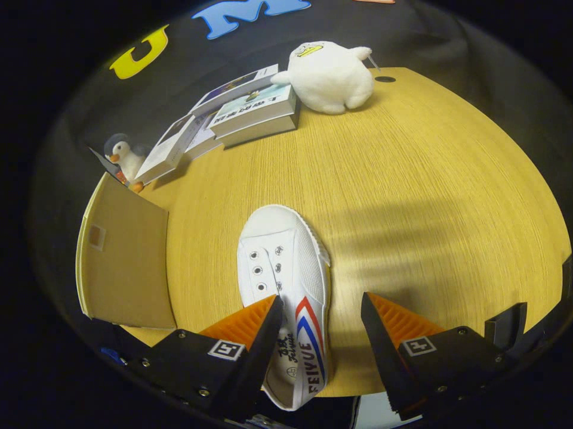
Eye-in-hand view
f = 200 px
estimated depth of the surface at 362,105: 30 cm.
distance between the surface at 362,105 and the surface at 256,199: 29 cm.
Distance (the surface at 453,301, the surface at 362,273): 11 cm.
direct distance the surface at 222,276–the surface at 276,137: 28 cm.
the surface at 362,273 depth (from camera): 18 cm.
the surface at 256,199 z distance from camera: 28 cm.
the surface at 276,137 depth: 34 cm.
